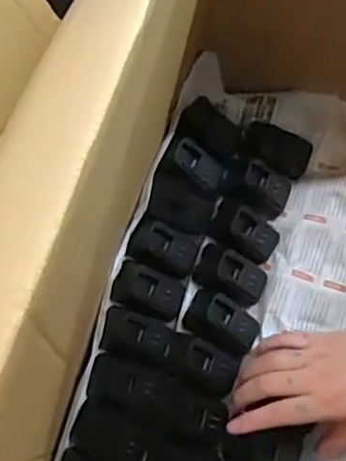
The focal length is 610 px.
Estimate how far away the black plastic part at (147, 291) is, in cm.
58.8
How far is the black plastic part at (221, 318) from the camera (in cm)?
57.1
